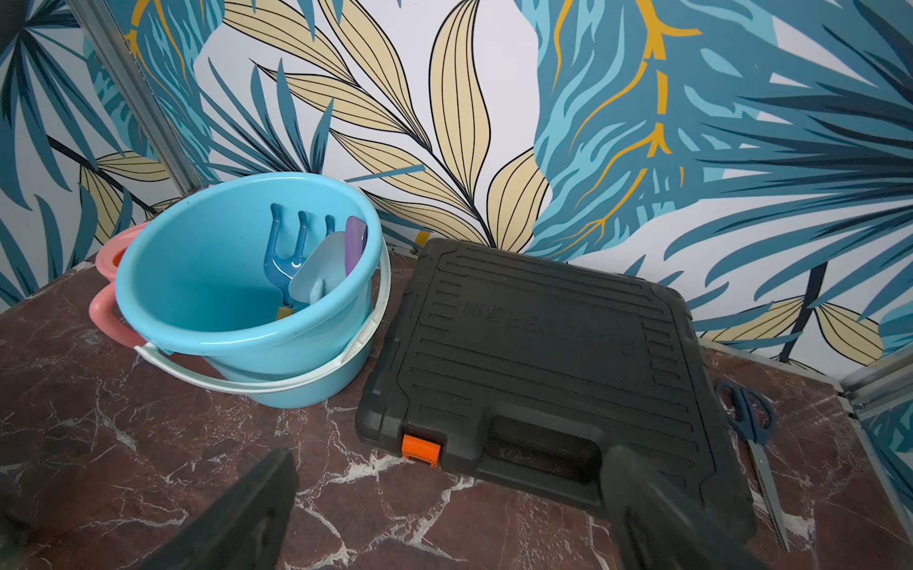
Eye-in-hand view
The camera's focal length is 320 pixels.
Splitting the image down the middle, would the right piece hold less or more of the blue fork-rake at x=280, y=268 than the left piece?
less
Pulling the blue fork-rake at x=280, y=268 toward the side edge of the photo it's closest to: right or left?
left
